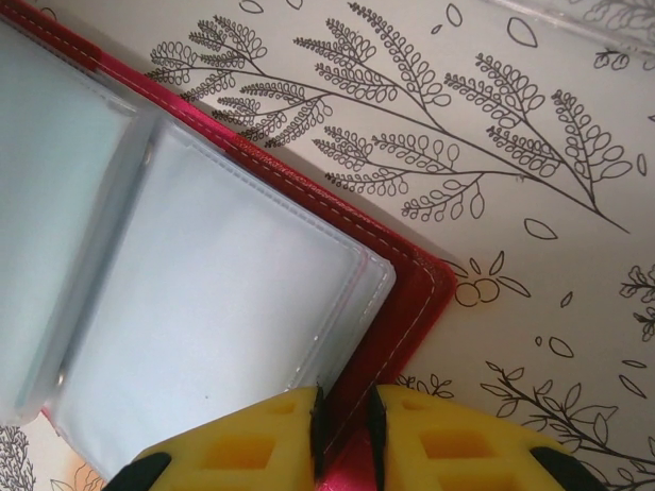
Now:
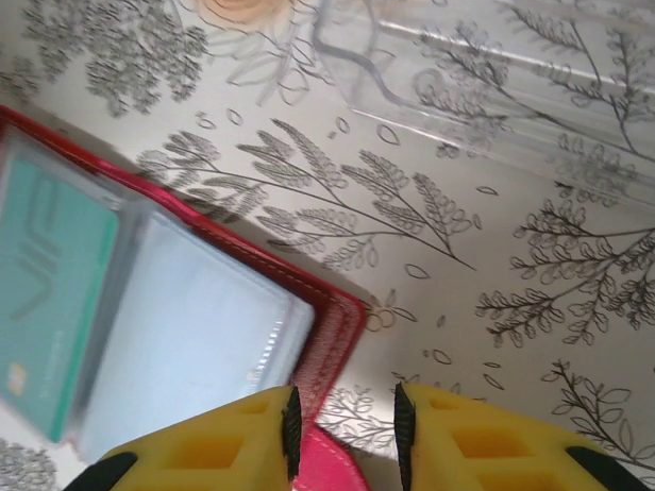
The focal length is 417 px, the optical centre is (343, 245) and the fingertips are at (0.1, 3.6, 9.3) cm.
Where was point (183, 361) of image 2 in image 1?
[204, 326]
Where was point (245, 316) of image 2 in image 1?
[294, 272]
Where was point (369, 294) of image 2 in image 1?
[466, 256]
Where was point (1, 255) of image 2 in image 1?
out of view
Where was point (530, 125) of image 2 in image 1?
out of view
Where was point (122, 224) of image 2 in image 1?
[128, 139]
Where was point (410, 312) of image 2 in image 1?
[523, 285]
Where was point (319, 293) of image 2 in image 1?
[396, 251]
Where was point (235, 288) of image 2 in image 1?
[286, 234]
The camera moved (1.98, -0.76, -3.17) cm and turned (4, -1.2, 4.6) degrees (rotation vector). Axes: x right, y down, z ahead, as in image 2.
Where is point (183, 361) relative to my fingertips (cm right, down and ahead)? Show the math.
Same point in image 1: (204, 326)
Lens distortion: small
With the camera's turn undone = (204, 326) rotated by (-4, 1.2, -4.6) degrees = (220, 367)
Shift in x = 220 - 183 = 37 px
Pixels from centre = 220 - 343 = -123 px
Depth = (focal length × move right - pixels from centre × move ahead) / shift = (417 × 1.98 - (-123) × (-3.17)) / 37 = (825.66 - 389.91) / 37 = 435.75 / 37 = 11.8 cm
Right of the camera = (x - centre x) × depth / focal length = (183 - 343) × 11.8 / 417 = -4.5 cm
Down from the camera = (y - centre y) × depth / focal length = (361 - 245) × 11.8 / 417 = 3.3 cm
Offset = (right, down, depth) - fingertips = (-4.5, 3.3, 11.8) - (0.1, 3.6, 9.3) = (-4.6, -0.3, 2.5) cm
Is that point where the fingertips would close? no
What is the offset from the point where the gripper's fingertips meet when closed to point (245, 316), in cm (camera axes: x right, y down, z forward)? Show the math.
Same point in image 1: (294, 272)
Lens distortion: small
With the camera's turn undone = (294, 272) rotated by (-4, 1.2, -4.6) degrees = (306, 305)
Shift in x = 306 - 245 = 61 px
Pixels from centre = 306 - 343 = -37 px
Depth = (focal length × move right - pixels from centre × move ahead) / shift = (417 × 1.98 - (-37) × (-3.17)) / 61 = (825.66 - 117.29) / 61 = 708.37 / 61 = 11.6 cm
Right of the camera = (x - centre x) × depth / focal length = (245 - 343) × 11.6 / 417 = -2.7 cm
Down from the camera = (y - centre y) × depth / focal length = (316 - 245) × 11.6 / 417 = 2.0 cm
Offset = (right, down, depth) - fingertips = (-2.7, 2.0, 11.6) - (0.1, 3.6, 9.3) = (-2.8, -1.6, 2.3) cm
Is that point where the fingertips would close? no
